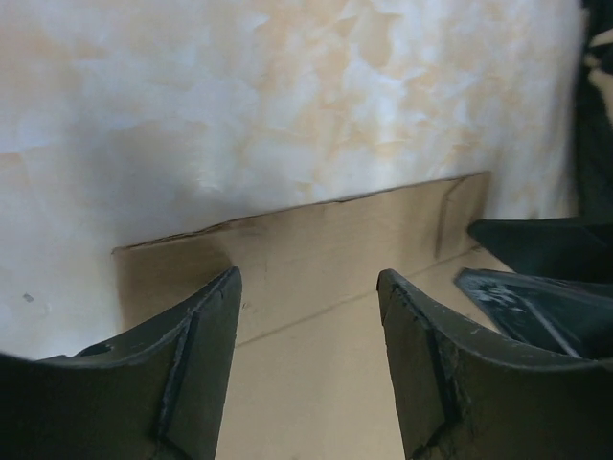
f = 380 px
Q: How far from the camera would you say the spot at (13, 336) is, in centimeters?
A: About 11.6 centimeters.
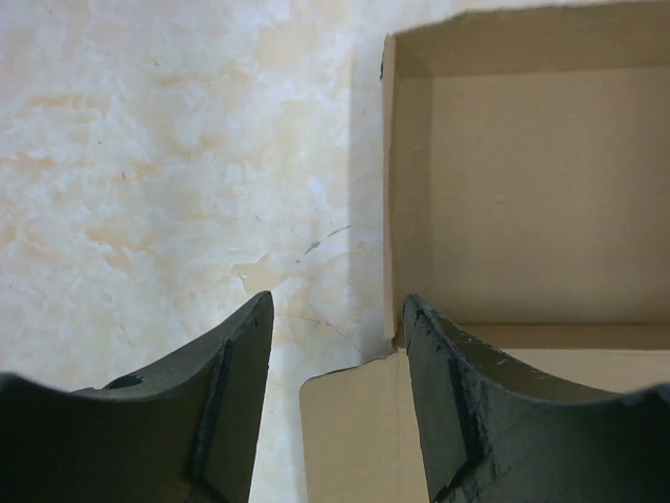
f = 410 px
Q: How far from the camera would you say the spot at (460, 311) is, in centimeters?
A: About 28.8 centimeters.
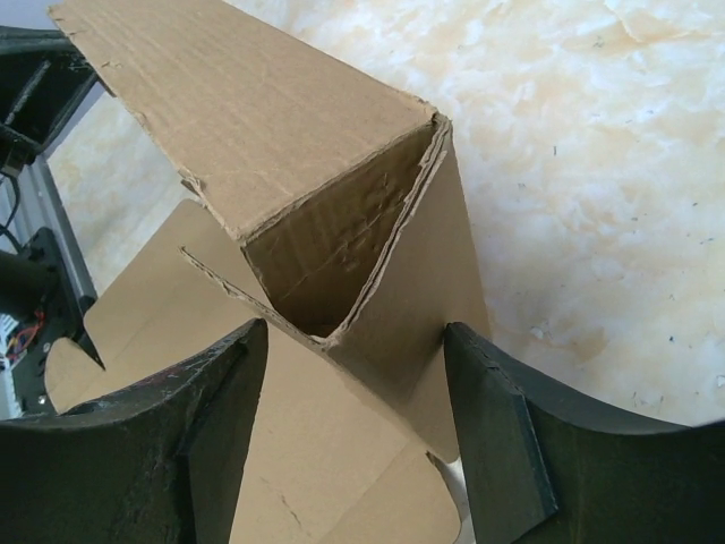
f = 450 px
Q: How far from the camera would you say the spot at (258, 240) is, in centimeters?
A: About 10.0 centimeters.
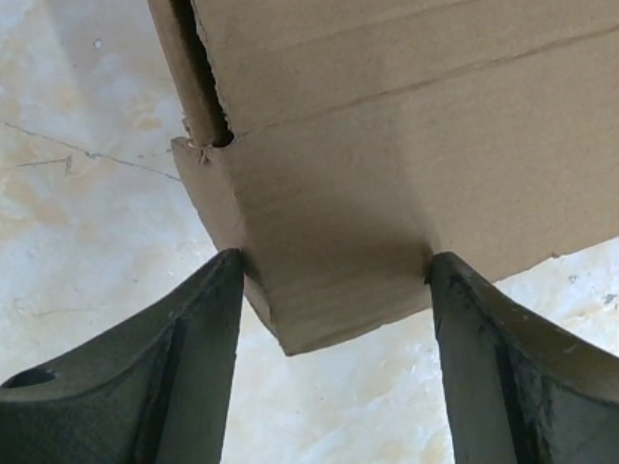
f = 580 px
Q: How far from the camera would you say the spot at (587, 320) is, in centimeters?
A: About 28.0 centimeters.
